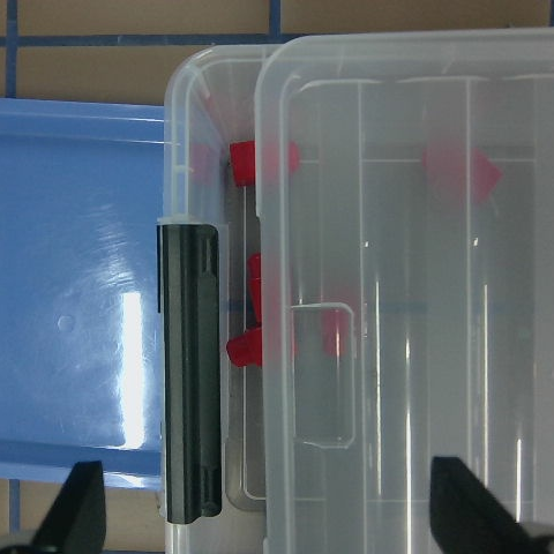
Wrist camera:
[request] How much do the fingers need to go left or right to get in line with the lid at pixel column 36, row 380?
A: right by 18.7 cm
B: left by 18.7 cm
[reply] B
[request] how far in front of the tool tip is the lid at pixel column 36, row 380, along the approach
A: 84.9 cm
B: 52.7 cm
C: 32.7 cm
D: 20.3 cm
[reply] C
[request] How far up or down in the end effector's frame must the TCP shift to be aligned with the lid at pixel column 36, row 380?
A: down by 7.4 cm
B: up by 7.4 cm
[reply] A
